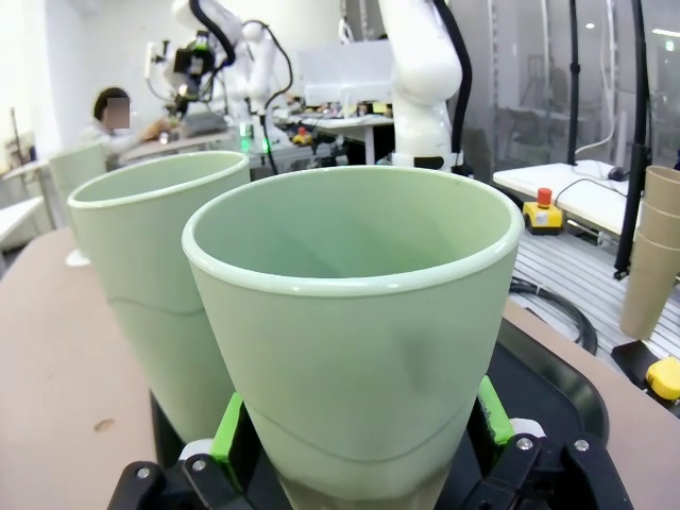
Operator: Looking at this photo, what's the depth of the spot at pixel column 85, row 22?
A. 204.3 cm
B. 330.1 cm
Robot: B
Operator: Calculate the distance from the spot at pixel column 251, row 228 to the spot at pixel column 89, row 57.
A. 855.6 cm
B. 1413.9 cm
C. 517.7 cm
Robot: C
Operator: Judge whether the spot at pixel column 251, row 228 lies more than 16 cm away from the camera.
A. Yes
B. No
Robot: B
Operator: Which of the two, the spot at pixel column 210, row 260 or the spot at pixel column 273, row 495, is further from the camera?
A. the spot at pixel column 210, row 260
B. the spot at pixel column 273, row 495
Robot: B
